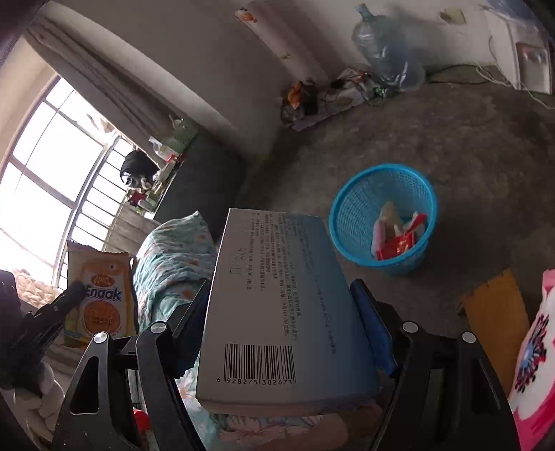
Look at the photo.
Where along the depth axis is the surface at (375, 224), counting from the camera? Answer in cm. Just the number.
55
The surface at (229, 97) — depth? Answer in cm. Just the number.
110
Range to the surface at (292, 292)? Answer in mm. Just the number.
97
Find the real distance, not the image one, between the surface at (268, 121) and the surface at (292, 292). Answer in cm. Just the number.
139
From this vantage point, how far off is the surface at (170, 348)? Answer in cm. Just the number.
7
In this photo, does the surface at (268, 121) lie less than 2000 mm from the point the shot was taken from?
yes
